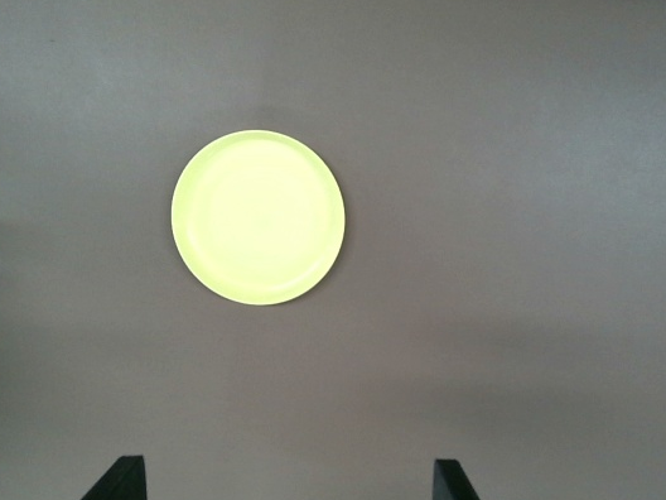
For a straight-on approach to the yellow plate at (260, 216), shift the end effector 5.9 centimeters to the left and 10.0 centimeters up.
